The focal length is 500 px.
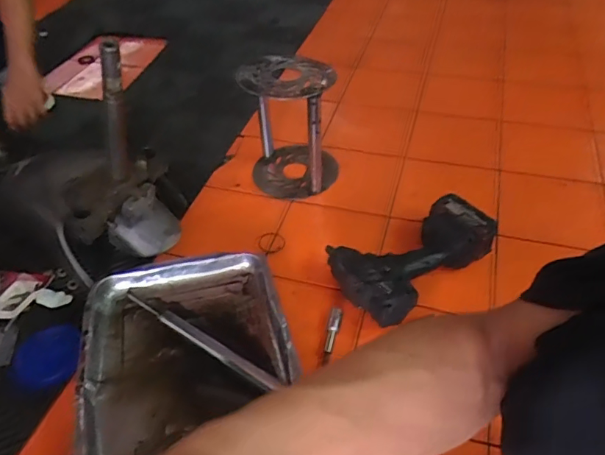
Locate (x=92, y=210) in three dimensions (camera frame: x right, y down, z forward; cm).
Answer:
(-33.4, -2.6, 79.3)

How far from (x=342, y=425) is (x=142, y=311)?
0.613 m

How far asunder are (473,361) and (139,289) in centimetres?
63.6

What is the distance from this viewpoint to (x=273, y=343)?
30.55 inches

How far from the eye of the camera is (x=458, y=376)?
32.5 centimetres

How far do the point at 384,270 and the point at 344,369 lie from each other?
0.497m

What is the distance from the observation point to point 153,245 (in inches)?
34.00

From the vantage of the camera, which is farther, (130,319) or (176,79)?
(176,79)

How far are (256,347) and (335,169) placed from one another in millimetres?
563

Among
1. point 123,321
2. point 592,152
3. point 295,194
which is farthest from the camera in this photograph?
point 592,152

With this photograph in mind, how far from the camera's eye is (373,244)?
1.015m

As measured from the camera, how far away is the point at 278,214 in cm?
108.6

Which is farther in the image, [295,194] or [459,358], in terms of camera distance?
[295,194]

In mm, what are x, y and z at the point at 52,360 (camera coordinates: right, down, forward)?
(-386, 205, 766)

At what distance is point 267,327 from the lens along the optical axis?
2.607 feet

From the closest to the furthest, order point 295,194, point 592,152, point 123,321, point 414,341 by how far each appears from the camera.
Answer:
point 414,341 < point 123,321 < point 295,194 < point 592,152

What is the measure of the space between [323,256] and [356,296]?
148 mm

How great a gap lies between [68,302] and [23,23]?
0.647m

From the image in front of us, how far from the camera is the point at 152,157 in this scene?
872 mm

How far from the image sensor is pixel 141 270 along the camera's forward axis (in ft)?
2.769

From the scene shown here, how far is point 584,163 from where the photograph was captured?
121.6 cm

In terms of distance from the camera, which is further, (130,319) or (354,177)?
(354,177)

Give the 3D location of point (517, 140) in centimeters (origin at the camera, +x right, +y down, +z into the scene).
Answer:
(51.0, -20.4, 117.4)
